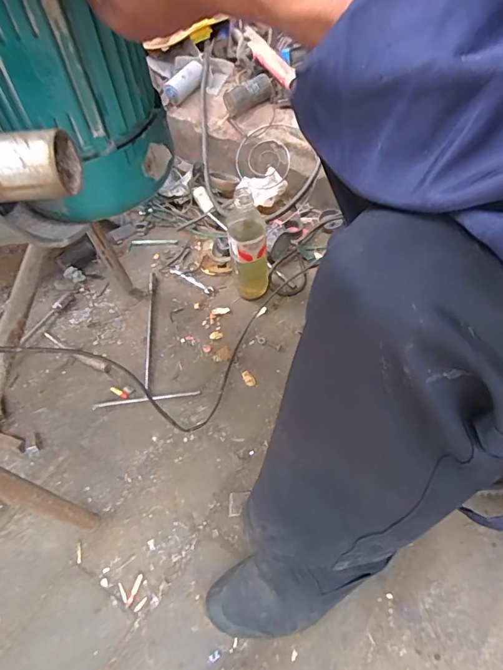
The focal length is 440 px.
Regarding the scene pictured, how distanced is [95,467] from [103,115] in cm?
53.9

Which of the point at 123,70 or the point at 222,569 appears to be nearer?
the point at 123,70

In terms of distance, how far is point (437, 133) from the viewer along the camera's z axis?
0.585ft

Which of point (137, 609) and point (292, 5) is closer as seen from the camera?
point (292, 5)

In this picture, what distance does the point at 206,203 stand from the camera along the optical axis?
102.6cm

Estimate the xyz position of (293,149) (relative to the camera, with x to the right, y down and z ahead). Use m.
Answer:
(0.093, -0.408, 0.958)

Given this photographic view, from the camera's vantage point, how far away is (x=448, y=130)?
17.6 cm

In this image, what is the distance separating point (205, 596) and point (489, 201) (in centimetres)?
57.0

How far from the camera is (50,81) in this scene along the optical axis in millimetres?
282

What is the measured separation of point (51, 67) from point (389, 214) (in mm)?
234

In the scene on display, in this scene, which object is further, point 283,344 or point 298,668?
point 283,344

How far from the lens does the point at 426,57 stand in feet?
0.530

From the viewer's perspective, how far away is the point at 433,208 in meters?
0.187

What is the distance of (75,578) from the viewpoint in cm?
58.8

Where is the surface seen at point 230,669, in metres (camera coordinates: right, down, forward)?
(-0.025, 0.396, 0.517)

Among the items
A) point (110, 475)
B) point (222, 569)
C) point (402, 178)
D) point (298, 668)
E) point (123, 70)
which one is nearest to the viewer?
point (402, 178)

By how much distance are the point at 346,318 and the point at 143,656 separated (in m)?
0.552

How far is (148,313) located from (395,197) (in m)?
0.712

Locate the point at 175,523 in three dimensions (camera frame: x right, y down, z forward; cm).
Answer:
(-10.9, 26.8, 61.9)

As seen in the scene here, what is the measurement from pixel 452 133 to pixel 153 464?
24.41 inches

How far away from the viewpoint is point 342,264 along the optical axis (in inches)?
7.68

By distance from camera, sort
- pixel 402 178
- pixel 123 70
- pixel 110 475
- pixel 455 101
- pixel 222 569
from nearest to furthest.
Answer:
1. pixel 455 101
2. pixel 402 178
3. pixel 123 70
4. pixel 222 569
5. pixel 110 475

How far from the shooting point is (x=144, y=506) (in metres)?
0.637
